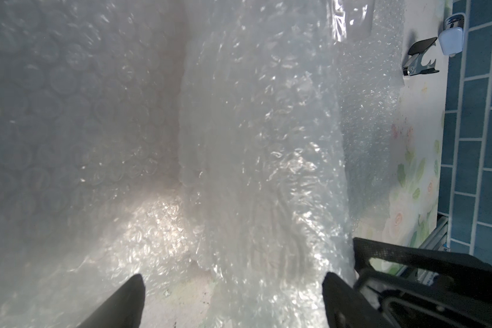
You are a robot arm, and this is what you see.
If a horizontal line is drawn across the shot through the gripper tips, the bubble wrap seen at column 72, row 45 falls above it.
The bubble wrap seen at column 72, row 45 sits 141 millimetres from the gripper's fingertips.
